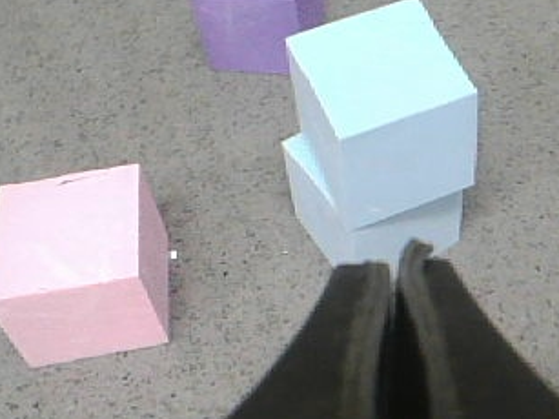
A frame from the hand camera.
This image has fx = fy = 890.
Of the spot at column 359, row 356 and the spot at column 124, row 195, the more distant from the viewpoint is the spot at column 124, row 195.
The spot at column 468, row 37 appears at a camera distance of fifty-one centimetres.
Of the spot at column 177, row 126 and the spot at column 157, row 237, the one in front from the camera's view is the spot at column 157, row 237.
By my estimate, the spot at column 454, row 323 is ten centimetres from the camera.
From where the picture was taken, the spot at column 465, row 341 is about nine centimetres away.
